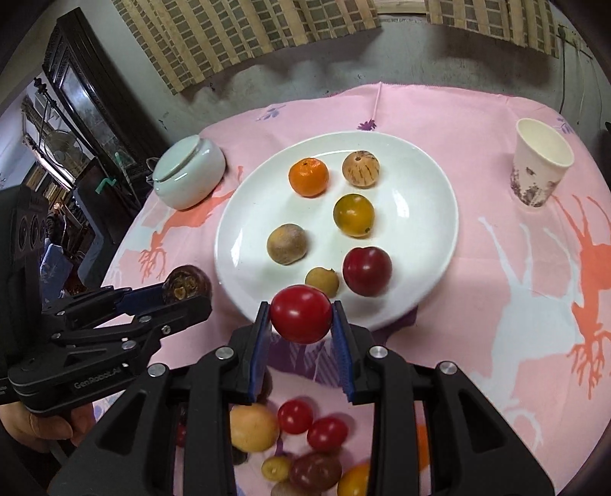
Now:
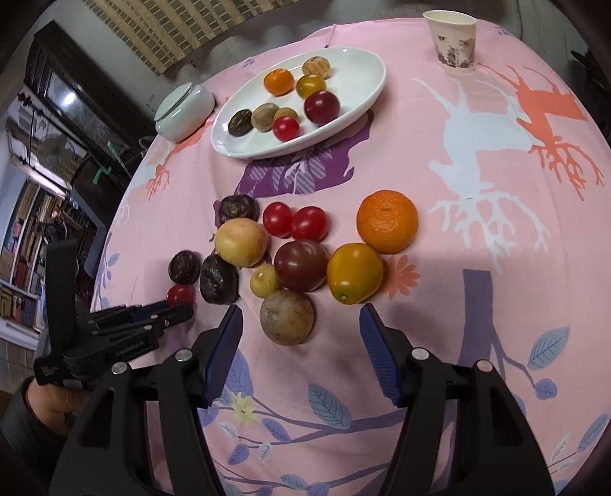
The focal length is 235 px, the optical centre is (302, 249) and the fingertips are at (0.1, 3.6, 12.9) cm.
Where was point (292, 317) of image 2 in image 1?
out of view
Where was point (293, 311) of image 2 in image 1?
out of view
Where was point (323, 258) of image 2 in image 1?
[338, 473]
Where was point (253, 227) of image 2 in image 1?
[267, 426]
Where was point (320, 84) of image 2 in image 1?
[366, 213]
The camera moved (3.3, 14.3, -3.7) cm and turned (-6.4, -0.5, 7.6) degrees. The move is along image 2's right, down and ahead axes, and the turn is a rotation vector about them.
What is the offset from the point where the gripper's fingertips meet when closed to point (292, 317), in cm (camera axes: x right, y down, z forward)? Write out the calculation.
Match in image 1: out of view, so can't triangulate
Depth by eye: about 15.3 cm
Right of the camera: about -0.7 cm
Down from the camera: about 4.6 cm
From the fingertips = (right, down, depth) - fingertips = (-0.7, 4.6, 15.3) - (0.1, 3.6, 12.9) = (-0.8, 1.0, 2.4) cm
Is that point where the fingertips would close? no
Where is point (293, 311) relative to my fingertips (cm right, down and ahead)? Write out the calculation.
Match in image 1: out of view, so can't triangulate
Depth by eye: about 15.5 cm
Right of the camera = (x - centre x) * depth / focal length = (293 - 302) * 15.5 / 235 = -0.6 cm
Down from the camera = (y - centre y) * depth / focal length = (311 - 249) * 15.5 / 235 = 4.1 cm
From the fingertips = (right, down, depth) - fingertips = (-0.6, 4.1, 15.5) - (0.1, 3.6, 12.9) = (-0.7, 0.5, 2.6) cm
Is that point where the fingertips would close? no
